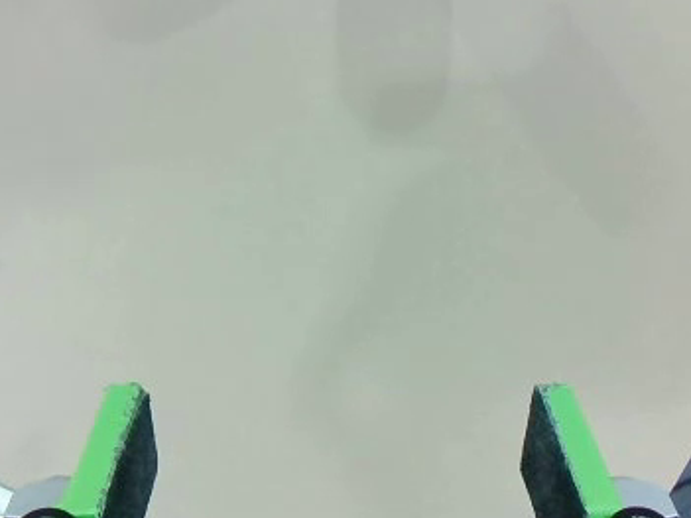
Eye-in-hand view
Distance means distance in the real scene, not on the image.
Euclidean the spot at (67, 422)–the spot at (123, 302): 7.7 cm
the spot at (668, 438) / the spot at (241, 107) distance: 30.2 cm
depth to the spot at (67, 422): 35.6 cm
range to the spot at (668, 438): 38.2 cm
the spot at (349, 146) z-depth: 33.3 cm
camera range to the spot at (123, 302): 34.3 cm
the spot at (239, 373) depth value: 35.4 cm
distance camera to the spot at (355, 103): 32.8 cm
